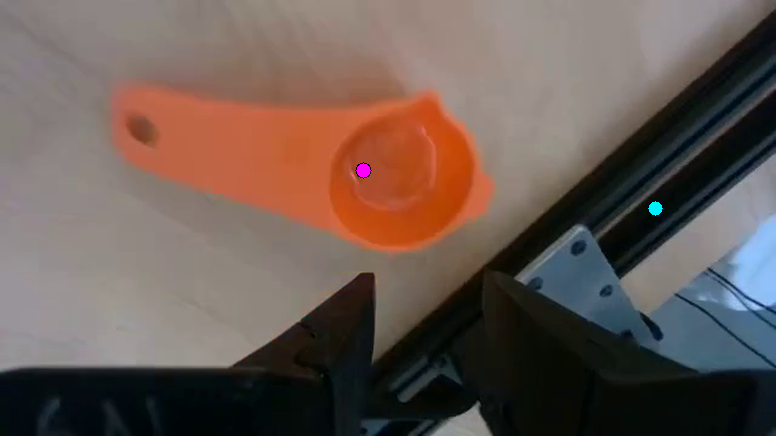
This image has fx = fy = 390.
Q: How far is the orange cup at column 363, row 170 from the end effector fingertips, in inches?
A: 2.8 in.
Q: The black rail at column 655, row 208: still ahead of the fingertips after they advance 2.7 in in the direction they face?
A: Yes.
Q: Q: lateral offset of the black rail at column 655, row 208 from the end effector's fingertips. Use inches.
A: 5.9 in to the right.
